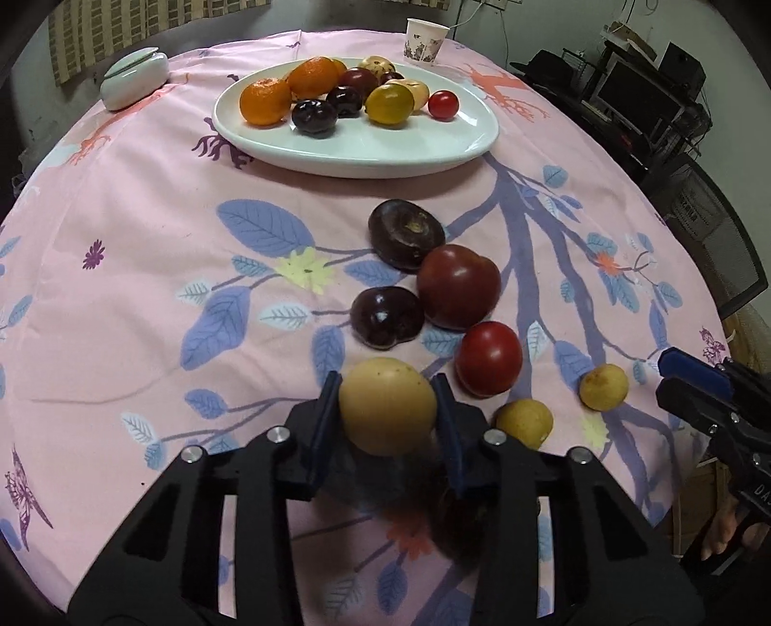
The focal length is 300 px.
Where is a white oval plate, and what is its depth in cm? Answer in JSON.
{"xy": [386, 149], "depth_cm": 20.9}
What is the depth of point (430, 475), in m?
0.109
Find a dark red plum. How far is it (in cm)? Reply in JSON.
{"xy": [458, 287], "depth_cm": 12.4}
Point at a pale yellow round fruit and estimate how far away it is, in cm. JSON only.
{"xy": [388, 405], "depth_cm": 9.4}
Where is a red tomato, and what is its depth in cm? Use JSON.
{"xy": [489, 359], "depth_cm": 11.5}
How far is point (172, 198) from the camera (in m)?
0.165
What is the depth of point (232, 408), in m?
0.111
